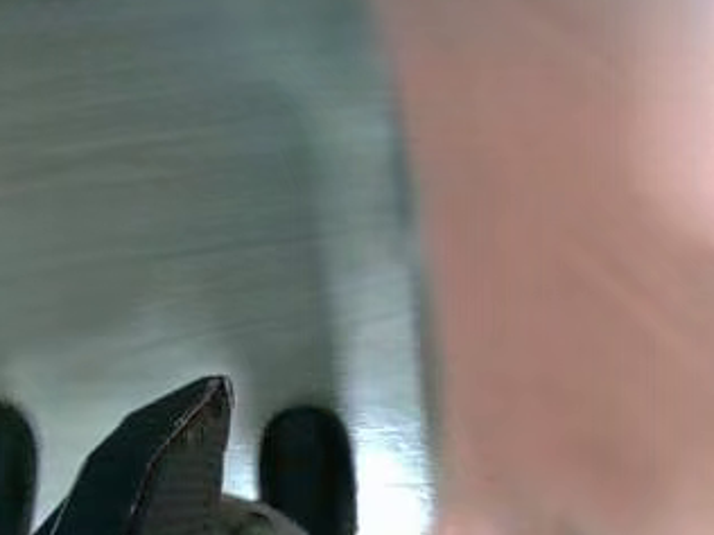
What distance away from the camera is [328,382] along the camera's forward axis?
0.60m

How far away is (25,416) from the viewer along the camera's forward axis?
1.982 ft

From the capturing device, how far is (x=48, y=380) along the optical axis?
1.985ft

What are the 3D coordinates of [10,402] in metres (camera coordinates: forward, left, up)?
(0.608, 0.224, -0.088)

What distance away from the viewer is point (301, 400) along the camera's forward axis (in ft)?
1.97

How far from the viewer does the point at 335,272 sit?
0.60 metres

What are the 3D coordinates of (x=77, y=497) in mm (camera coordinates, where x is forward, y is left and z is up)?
(85, 25, -21)

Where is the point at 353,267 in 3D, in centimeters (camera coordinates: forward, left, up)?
(60.3, 0.1, 0.0)

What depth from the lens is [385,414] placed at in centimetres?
59.9

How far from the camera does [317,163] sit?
60.9 cm

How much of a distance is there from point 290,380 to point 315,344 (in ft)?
0.09

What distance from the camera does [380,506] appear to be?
0.59m

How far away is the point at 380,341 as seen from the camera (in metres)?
0.60
